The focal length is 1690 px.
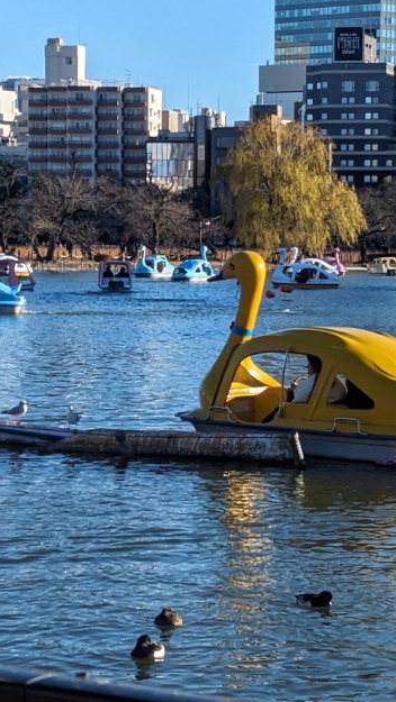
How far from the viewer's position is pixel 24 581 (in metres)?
14.8

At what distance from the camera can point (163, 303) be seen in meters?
75.4

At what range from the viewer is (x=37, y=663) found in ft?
38.0

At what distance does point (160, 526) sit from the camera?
698 inches

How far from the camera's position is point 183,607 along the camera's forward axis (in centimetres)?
1373

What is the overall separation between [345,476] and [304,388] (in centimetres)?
199

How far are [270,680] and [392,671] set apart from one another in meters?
0.87

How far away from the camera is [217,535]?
56.7ft

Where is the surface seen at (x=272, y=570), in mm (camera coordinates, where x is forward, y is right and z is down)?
(15525, 688, 2020)

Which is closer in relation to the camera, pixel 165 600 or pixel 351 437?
pixel 165 600

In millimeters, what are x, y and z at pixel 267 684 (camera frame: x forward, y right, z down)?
(11138, 457, 2208)

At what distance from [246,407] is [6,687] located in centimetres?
2011

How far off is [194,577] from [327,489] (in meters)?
5.16

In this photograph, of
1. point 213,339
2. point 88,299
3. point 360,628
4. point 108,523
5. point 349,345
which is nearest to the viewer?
point 360,628

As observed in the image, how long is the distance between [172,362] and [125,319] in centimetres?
1998

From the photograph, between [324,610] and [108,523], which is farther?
[108,523]

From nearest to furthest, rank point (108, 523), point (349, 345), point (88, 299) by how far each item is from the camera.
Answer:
1. point (108, 523)
2. point (349, 345)
3. point (88, 299)

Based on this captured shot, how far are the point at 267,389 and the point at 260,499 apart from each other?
364 centimetres

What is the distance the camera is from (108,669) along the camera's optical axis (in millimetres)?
11466

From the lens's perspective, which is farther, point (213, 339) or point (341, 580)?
point (213, 339)

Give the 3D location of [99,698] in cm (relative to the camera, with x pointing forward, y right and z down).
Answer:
(249, -14, 51)

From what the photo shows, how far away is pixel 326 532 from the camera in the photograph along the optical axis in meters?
17.3

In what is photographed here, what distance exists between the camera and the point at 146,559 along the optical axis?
52.3ft
